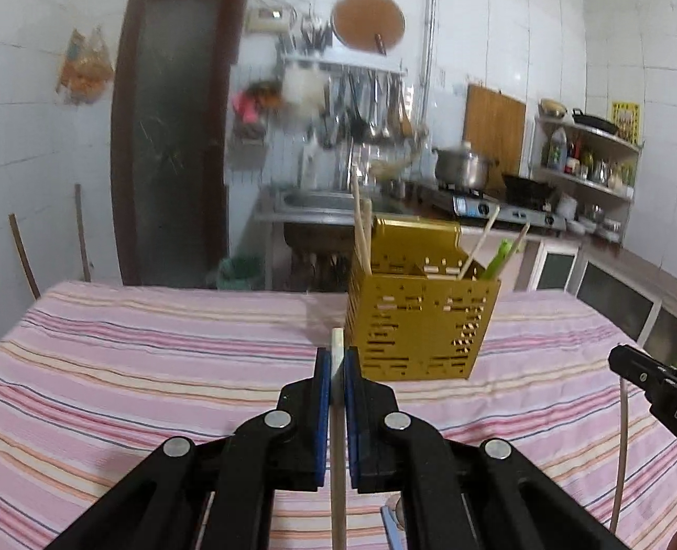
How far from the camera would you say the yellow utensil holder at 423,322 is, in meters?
0.319 m
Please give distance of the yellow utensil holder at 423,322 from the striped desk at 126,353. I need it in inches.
13.3 in
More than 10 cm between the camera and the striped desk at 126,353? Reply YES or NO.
YES
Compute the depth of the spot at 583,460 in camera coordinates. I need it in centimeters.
22.1 cm
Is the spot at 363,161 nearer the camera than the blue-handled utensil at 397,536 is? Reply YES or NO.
NO
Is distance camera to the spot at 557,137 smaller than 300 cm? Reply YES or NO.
YES
